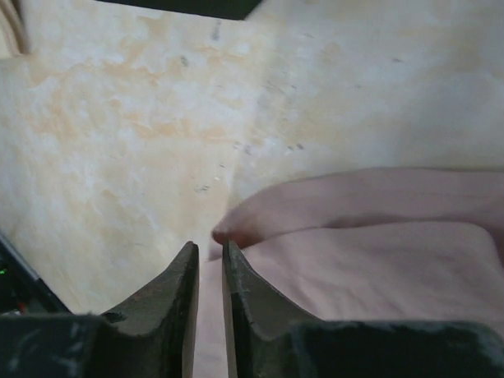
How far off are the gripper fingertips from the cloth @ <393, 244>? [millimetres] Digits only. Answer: 73
